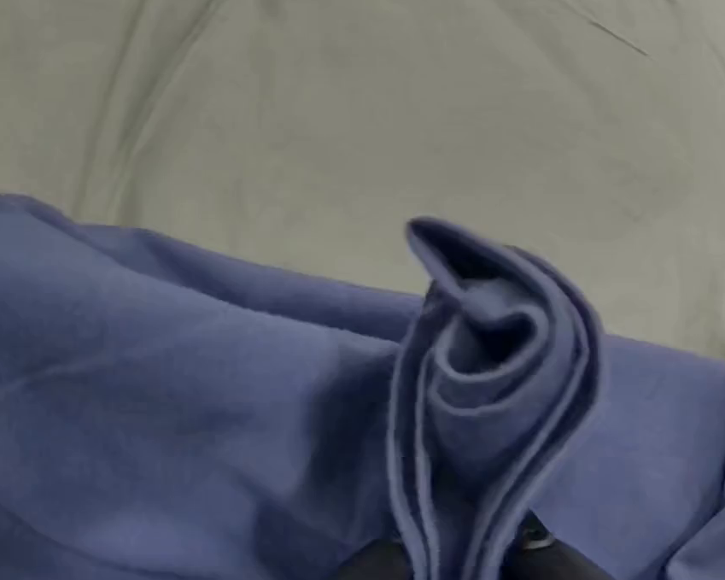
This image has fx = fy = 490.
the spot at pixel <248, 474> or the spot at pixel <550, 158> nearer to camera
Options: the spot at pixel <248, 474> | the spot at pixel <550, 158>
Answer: the spot at pixel <248, 474>
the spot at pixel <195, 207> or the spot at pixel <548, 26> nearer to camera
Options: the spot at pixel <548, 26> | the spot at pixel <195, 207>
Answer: the spot at pixel <195, 207>
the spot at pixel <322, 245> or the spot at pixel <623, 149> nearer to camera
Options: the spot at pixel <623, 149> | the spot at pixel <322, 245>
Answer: the spot at pixel <322, 245>
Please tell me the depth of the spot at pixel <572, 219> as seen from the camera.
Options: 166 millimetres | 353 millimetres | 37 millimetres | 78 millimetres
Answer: 166 millimetres
